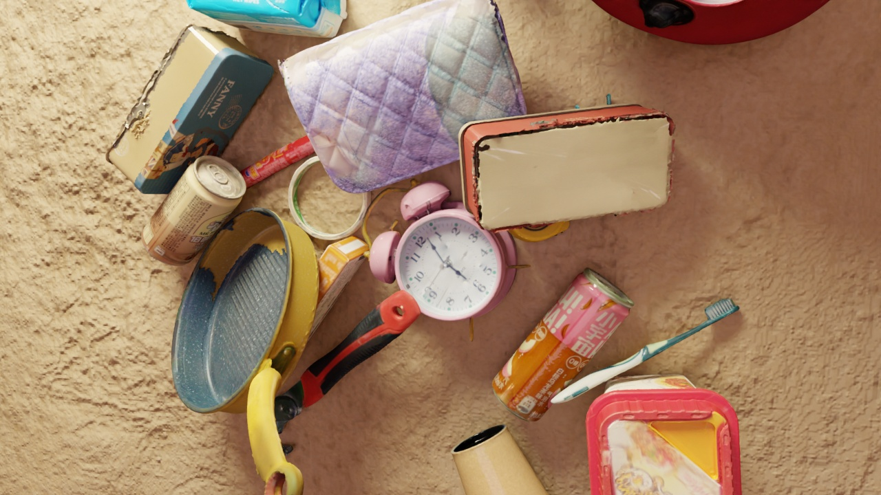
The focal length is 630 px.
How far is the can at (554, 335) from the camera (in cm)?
58.8
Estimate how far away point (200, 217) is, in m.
0.611
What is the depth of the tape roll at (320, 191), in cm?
64.2
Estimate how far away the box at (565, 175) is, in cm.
52.7
